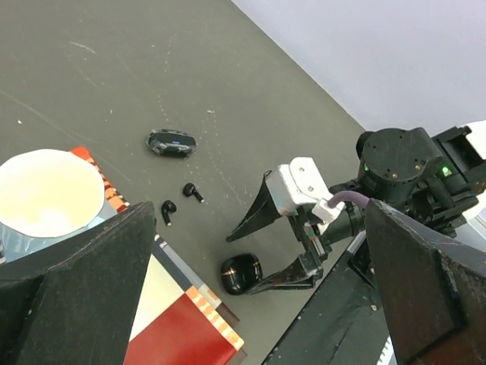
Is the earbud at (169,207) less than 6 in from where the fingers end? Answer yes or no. No.
